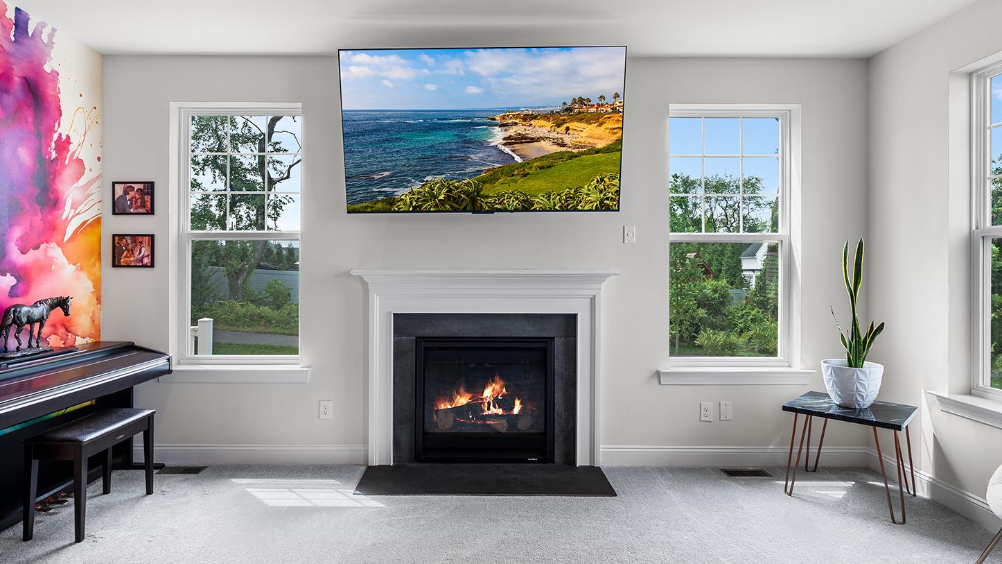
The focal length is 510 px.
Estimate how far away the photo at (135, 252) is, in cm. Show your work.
Opposite edges: (111, 250), (154, 250)
Physical size ≈ 28.6 cm
Size in pixels = 154 - 111 = 43 px
Depth = focal length · physical size / size in pixels = 510 · 28.6 / 43 = 339.2 cm
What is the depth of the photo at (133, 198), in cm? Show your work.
Opposite edges: (112, 198), (154, 198)
Physical size ≈ 28.4 cm
Size in pixels = 154 - 112 = 42 px
Depth = focal length · physical size / size in pixels = 510 · 28.4 / 42 = 344.9 cm
